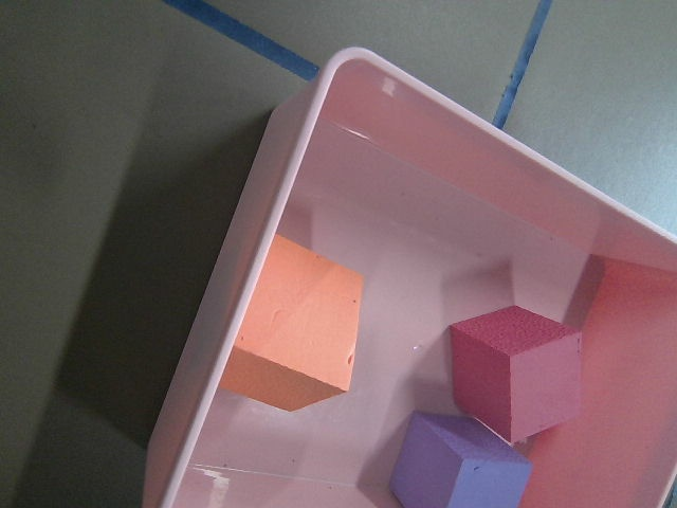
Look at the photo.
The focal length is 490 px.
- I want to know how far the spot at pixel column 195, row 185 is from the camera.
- 266 millimetres
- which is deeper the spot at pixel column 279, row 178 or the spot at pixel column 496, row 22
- The spot at pixel column 496, row 22
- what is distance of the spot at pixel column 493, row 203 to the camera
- 343 millimetres
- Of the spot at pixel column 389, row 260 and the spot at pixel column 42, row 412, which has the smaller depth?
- The spot at pixel column 42, row 412
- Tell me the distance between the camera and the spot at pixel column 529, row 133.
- 353 millimetres
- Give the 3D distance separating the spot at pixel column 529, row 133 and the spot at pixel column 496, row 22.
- 79 millimetres
